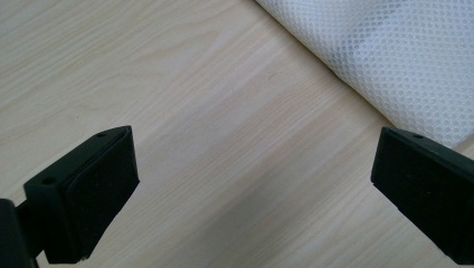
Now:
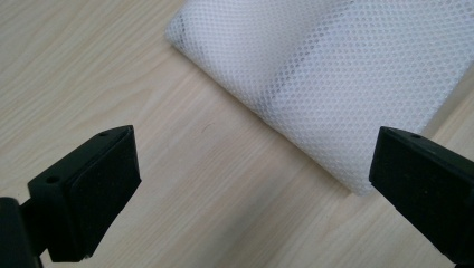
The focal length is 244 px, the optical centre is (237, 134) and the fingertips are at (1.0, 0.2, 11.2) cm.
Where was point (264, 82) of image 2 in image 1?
[346, 31]
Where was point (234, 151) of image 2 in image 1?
[301, 100]
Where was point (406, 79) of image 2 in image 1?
out of view
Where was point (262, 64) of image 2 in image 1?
[345, 14]
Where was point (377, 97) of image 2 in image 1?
[469, 57]
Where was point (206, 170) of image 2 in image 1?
[270, 116]
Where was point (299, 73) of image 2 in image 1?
[387, 24]
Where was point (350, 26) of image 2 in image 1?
out of view
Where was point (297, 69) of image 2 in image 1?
[386, 21]
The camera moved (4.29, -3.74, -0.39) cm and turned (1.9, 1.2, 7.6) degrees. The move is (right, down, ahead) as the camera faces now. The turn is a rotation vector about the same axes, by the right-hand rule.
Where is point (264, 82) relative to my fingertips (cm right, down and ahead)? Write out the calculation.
Match in image 1: (346, 31)
Lens distortion: small
With the camera's turn undone = (346, 31) rotated by (-1.9, -1.2, -7.6) degrees = (325, 28)
Parallax in x = 325 - 264 = 61 px
Pixels from centre = 325 - 237 = 88 px
Depth = (focal length × move right - pixels from centre × move ahead) / parallax = (244 × 4.29 - 88 × (-0.39)) / 61 = (1046.76 - (-34.32)) / 61 = 1081.08 / 61 = 17.7 cm
Right of the camera = (x - centre x) × depth / focal length = (264 - 237) × 17.7 / 244 = 2.0 cm
Down from the camera = (y - centre y) × depth / focal length = (82 - 134) × 17.7 / 244 = -3.8 cm
From the fingertips = (right, down, depth) - fingertips = (2.0, -3.8, 17.7) - (1.0, 0.2, 11.2) = (1.0, -4.0, 6.5) cm
Between the fingers? no
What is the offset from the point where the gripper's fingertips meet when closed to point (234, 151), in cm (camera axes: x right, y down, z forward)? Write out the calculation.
Match in image 1: (301, 100)
Lens distortion: small
With the camera's turn undone = (301, 100) rotated by (-1.9, -1.2, -7.6) degrees = (291, 101)
Parallax in x = 291 - 234 = 57 px
Pixels from centre = 291 - 237 = 54 px
Depth = (focal length × move right - pixels from centre × move ahead) / parallax = (244 × 4.29 - 54 × (-0.39)) / 57 = (1046.76 - (-21.06)) / 57 = 1067.82 / 57 = 18.7 cm
Right of the camera = (x - centre x) × depth / focal length = (234 - 237) × 18.7 / 244 = -0.2 cm
Down from the camera = (y - centre y) × depth / focal length = (151 - 134) × 18.7 / 244 = 1.3 cm
From the fingertips = (right, down, depth) - fingertips = (-0.2, 1.3, 18.7) - (1.0, 0.2, 11.2) = (-1.2, 1.1, 7.5) cm
Between the fingers? no
